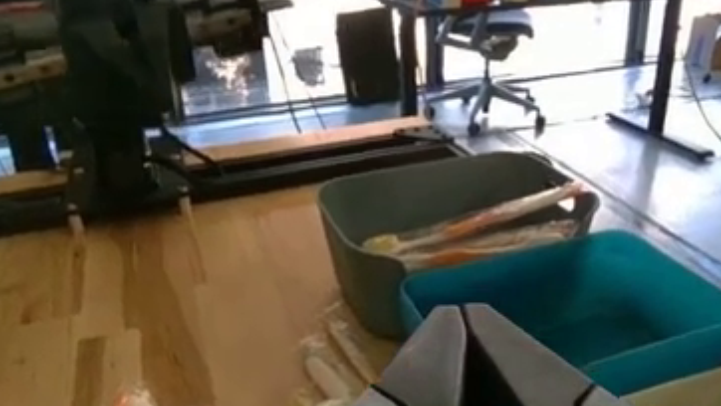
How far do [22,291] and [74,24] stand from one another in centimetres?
27.2

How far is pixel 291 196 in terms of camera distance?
0.72 meters

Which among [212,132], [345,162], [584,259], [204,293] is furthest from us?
[212,132]

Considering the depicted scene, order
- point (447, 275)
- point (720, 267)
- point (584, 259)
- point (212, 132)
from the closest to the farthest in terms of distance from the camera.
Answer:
point (447, 275) < point (584, 259) < point (720, 267) < point (212, 132)

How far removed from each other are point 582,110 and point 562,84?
40.5cm

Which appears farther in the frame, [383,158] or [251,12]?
[383,158]

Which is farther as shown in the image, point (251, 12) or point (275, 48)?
point (275, 48)

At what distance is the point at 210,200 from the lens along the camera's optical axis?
71.9 cm

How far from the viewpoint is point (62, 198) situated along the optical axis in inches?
27.31

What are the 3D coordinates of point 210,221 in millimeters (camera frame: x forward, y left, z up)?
(668, 151, -19)

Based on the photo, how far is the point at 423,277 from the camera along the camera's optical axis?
0.42 metres

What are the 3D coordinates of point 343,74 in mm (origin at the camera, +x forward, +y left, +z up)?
(3507, 83, 689)

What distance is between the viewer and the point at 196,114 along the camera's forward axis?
11.947 ft

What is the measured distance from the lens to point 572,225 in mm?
474

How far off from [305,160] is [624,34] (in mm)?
3884

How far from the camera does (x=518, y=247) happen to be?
1.559 feet

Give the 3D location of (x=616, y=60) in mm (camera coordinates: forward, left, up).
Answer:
(4120, -1675, 932)

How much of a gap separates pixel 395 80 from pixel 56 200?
2.97 meters

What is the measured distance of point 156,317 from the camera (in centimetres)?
51.7

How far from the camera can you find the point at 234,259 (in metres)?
0.59

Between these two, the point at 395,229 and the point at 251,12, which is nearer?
the point at 251,12

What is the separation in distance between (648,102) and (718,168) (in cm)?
86.5

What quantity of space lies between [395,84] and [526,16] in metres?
0.78
